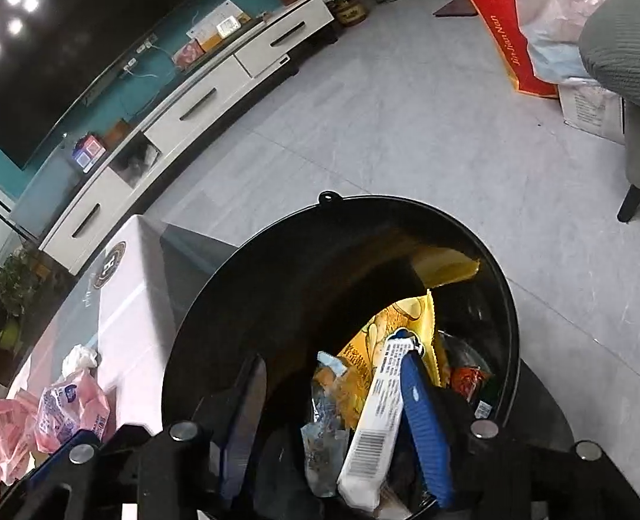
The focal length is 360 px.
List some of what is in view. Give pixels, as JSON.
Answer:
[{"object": "white carton", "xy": [378, 429]}]

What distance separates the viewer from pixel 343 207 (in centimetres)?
24.0

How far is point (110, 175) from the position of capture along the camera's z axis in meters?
1.56

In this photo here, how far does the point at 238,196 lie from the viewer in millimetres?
1271

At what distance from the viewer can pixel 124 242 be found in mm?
471

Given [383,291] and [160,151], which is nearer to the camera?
[383,291]

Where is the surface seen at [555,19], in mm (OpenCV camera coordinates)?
(435, -460, 462)

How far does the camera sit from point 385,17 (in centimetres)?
174.8

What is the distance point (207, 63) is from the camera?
61.21 inches

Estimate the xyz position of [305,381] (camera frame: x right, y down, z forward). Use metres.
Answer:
(-0.013, 0.103, 0.297)

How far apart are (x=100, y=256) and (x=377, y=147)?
0.79 m

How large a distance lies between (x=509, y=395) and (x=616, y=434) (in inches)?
17.74

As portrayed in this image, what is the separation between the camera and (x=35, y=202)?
145.9cm

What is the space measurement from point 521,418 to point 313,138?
1.15 meters

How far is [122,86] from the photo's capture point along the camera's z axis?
160.5 centimetres

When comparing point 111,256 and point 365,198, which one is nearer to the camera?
point 365,198

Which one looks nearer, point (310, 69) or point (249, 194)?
point (249, 194)

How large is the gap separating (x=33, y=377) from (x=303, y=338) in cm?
50.6
